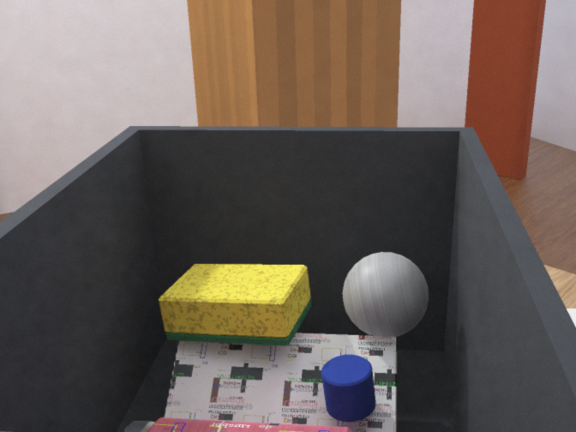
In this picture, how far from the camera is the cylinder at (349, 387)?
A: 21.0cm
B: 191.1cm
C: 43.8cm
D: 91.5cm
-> C
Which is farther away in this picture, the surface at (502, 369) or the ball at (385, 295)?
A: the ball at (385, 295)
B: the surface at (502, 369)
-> A
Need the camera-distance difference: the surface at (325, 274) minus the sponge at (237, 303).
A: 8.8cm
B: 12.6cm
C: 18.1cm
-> B
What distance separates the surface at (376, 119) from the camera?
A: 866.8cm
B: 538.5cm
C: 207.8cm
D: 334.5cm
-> C
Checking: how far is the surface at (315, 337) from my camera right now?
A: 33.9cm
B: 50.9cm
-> B
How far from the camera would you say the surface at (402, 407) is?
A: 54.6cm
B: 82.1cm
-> A
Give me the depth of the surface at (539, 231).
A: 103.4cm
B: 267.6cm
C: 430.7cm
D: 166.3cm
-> B
